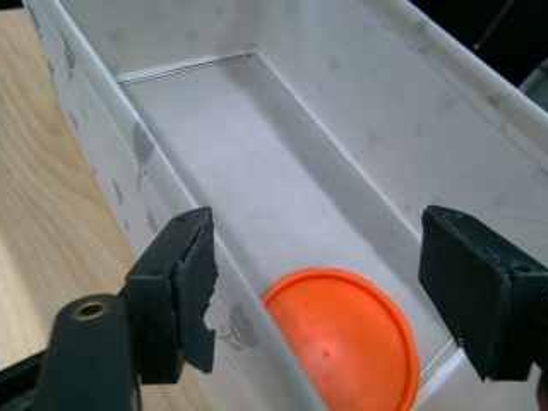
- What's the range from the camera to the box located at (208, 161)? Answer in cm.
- 41.2 centimetres
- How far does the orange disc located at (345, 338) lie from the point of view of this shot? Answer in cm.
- 32.6 centimetres
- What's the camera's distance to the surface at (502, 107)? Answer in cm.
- 29.2 centimetres
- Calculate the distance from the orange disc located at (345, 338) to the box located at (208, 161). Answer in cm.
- 23.0 centimetres
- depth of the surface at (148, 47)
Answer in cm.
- 43.7 centimetres
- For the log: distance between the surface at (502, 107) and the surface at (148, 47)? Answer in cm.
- 37.6 centimetres
